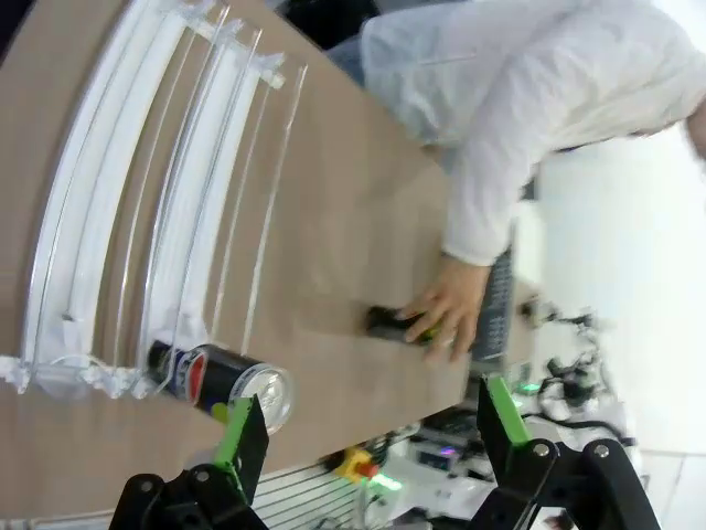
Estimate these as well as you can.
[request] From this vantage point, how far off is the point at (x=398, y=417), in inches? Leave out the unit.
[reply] 31.7
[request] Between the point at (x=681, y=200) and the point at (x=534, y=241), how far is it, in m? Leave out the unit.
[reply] 2.305
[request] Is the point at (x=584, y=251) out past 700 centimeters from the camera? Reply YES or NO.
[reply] NO
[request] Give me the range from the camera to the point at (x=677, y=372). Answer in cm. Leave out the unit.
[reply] 316.4
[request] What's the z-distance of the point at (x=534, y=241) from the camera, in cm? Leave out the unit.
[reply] 305.4
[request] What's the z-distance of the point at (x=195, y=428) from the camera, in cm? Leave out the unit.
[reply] 39.6
